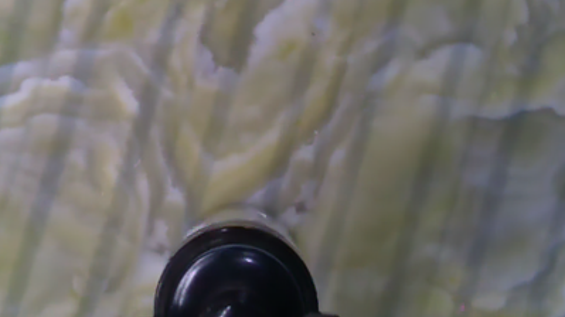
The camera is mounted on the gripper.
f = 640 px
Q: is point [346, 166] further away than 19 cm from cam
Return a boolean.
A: true
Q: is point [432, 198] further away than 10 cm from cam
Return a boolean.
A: true
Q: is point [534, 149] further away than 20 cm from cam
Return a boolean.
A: true
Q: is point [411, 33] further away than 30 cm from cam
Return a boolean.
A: true
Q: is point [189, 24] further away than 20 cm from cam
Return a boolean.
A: true
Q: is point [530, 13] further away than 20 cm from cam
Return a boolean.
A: true
